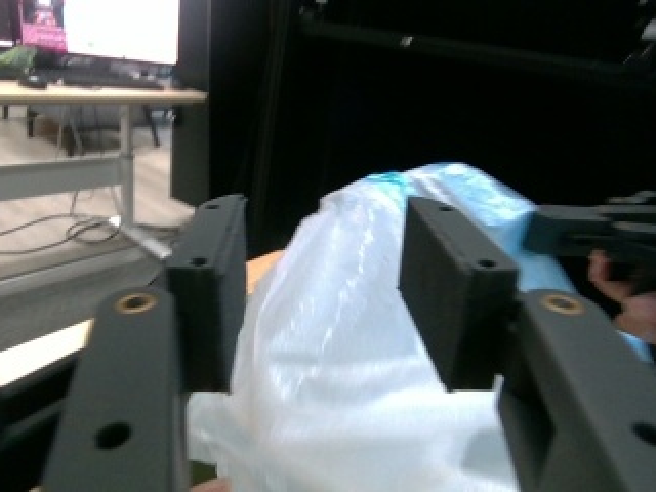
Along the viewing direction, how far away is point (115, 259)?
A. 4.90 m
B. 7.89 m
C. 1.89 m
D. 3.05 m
C
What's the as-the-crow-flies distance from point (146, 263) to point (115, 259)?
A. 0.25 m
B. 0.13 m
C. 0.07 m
B
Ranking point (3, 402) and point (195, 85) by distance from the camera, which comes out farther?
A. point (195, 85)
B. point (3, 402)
A
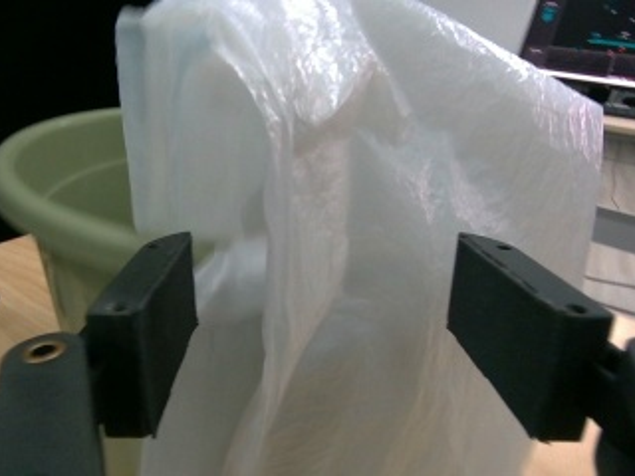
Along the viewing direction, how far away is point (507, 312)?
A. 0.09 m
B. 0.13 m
A
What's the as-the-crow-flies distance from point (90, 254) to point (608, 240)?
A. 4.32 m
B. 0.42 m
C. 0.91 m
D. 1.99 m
D
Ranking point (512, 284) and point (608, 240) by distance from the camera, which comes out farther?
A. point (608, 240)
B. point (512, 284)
A
